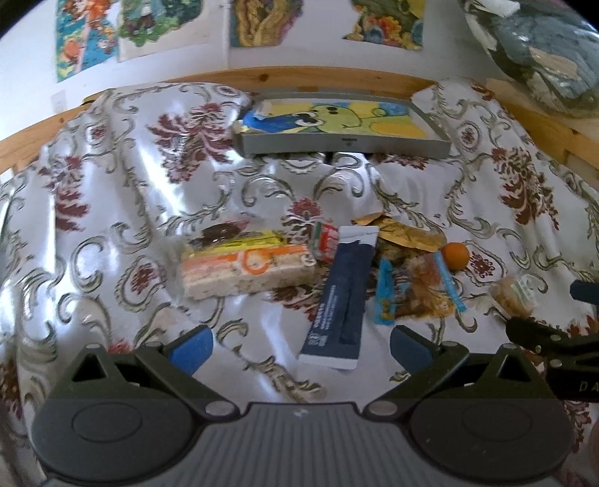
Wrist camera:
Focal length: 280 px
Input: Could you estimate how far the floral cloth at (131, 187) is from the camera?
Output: 30.6 cm
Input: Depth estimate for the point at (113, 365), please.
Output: 6.7 cm
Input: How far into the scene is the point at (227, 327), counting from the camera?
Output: 22.4 cm
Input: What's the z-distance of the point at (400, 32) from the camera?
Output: 53.3 cm
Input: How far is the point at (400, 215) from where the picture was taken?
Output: 35.4 cm
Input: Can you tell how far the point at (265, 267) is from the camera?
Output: 25.0 cm
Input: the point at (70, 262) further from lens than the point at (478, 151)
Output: no
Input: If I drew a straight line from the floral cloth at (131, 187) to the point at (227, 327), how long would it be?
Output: 23.7 cm
